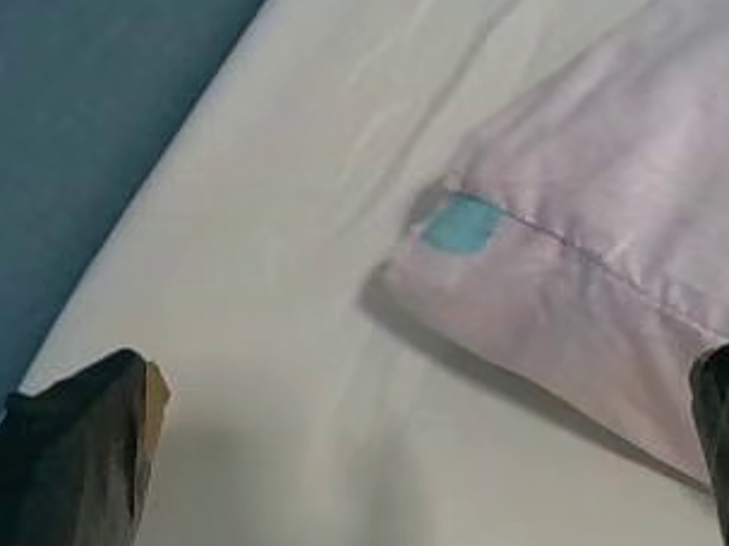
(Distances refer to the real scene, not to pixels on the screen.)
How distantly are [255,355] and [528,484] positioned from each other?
12.1cm

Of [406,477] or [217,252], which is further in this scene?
[217,252]

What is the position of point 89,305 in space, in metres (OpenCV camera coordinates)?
(-0.121, 0.014, 0.426)

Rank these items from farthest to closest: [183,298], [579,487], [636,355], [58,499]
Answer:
1. [183,298]
2. [579,487]
3. [636,355]
4. [58,499]

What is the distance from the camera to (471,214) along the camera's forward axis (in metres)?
0.320

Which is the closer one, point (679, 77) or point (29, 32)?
point (679, 77)

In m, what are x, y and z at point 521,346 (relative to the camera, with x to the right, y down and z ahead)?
(0.049, 0.023, 0.307)

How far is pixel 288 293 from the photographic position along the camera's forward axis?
1.339 ft

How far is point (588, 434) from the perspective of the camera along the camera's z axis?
34.4 centimetres

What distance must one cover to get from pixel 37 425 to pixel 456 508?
10.67 inches

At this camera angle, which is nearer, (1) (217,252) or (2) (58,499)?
(2) (58,499)

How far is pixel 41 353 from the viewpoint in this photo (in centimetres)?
42.0

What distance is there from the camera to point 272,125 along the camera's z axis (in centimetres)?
46.2

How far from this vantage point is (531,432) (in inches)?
13.77

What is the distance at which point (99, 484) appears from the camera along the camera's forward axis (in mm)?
86

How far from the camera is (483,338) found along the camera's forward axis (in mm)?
319

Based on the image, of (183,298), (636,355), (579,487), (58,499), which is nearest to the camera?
(58,499)

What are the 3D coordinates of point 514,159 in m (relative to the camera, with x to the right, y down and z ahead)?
(0.047, -0.036, 0.312)

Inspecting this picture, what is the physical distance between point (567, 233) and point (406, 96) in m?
0.188

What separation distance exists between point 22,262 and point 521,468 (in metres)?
0.230

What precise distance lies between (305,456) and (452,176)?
118 mm

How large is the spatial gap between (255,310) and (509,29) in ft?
0.610

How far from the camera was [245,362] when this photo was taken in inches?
15.45
